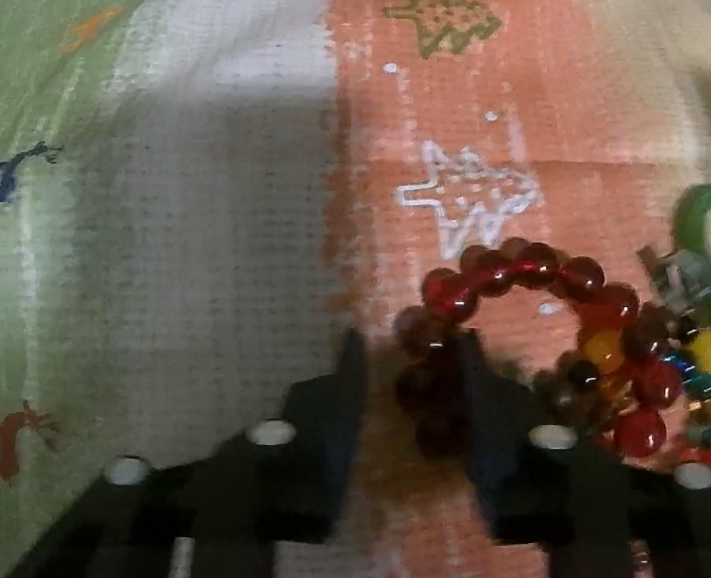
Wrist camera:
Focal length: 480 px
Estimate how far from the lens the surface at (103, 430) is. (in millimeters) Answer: Close to 110 millimeters.
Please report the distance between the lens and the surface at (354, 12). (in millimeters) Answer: Somewhere near 145 millimeters.
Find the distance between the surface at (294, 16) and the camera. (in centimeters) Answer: Looks like 15.0 centimeters.
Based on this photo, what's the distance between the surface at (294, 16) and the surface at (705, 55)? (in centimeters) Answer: I get 18.7 centimeters.
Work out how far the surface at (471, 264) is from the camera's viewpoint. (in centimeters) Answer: The camera is 12.8 centimeters from the surface at (471, 264).
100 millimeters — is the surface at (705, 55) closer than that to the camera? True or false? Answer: False
